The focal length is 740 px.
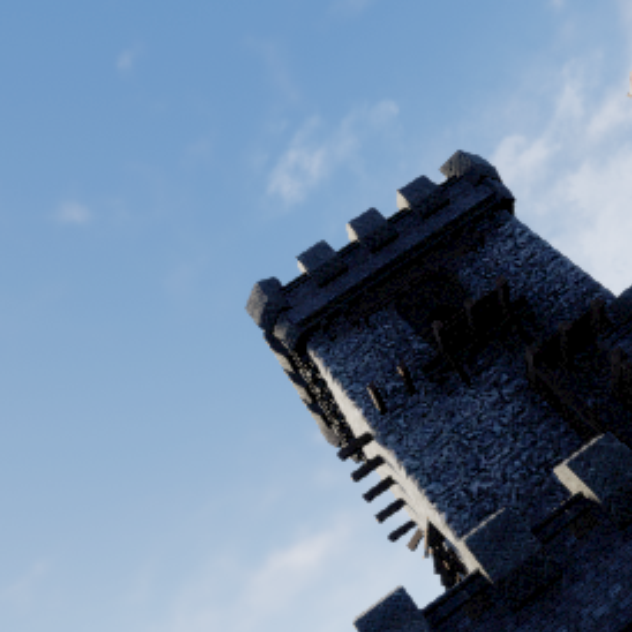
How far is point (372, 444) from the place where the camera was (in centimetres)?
2773

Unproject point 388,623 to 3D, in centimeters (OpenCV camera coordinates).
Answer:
(166, 671, 1576)

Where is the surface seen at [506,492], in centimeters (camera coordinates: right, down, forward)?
(603, 553, 2245)

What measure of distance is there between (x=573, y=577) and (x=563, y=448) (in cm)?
761

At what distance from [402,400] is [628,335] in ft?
25.7

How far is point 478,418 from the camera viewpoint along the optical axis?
956 inches

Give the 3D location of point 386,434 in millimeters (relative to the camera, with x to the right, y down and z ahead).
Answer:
(2546, 4118, 25011)

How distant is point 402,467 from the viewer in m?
24.2

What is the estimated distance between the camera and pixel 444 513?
22.8 meters

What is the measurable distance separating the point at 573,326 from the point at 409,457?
6.85 m

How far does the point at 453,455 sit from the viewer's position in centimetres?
2376

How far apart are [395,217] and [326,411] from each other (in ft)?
29.9

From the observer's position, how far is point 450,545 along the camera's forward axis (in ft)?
79.3

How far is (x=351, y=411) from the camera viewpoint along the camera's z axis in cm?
2738

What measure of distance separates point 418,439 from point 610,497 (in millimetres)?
9110

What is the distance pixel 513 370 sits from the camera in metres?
25.0

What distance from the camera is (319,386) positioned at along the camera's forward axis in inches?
1201

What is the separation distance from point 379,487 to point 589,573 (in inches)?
536
